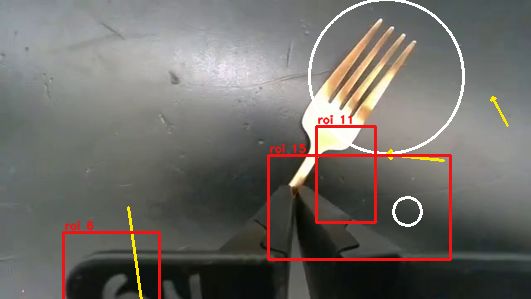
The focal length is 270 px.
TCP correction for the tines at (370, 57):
right 34 millimetres / up 52 millimetres
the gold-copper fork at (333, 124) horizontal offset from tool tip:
right 18 millimetres
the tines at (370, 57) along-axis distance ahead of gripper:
29 millimetres
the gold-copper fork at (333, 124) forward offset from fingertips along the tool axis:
20 millimetres
